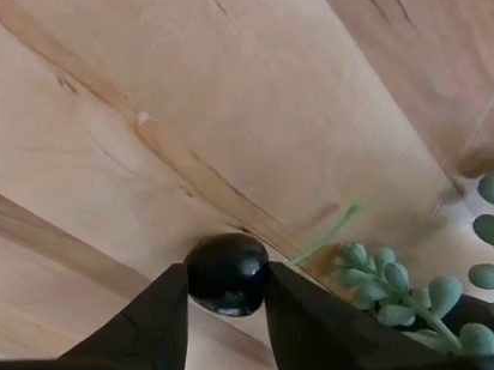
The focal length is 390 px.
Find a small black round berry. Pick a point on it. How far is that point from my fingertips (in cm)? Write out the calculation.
Where the fingertips would meet: at (231, 279), depth ≈ 10.9 cm
Small black round berry: at (226, 274), depth ≈ 10.9 cm
Forward = object depth − fingertip depth = 10.9 − 10.9 = 0.0 cm
Right of the fingertips ≈ -0.2 cm
Down from the fingertips ≈ -0.1 cm
Straight-line distance = √(forward² + right² + down²) = √(0.0² + (-0.2)² + (-0.1)²) = 0.2 cm
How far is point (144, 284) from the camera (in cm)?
13.4
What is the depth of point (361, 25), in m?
0.088
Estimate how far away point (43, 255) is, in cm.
11.9
